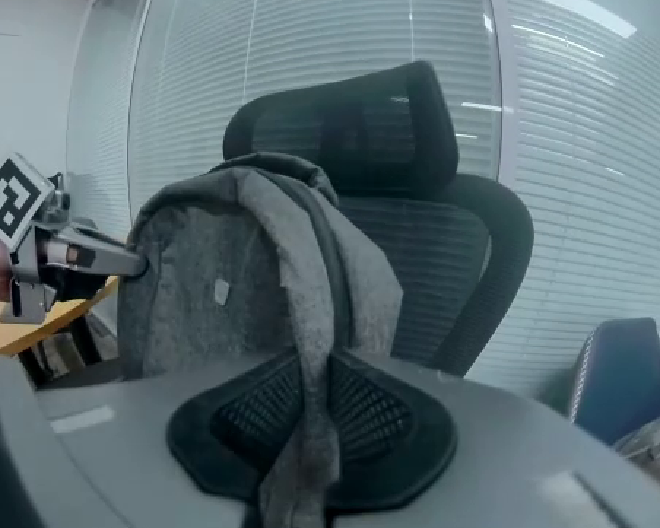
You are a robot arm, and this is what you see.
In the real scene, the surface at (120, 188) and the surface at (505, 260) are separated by 44 inches, point to point.
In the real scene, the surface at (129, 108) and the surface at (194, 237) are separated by 34 inches, point to point.
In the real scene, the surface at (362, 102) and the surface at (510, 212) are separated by 8 inches, point to point.
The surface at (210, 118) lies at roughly 18 inches from the camera.
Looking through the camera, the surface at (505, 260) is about 8 inches away.
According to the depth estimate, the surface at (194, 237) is 7 inches from the camera.
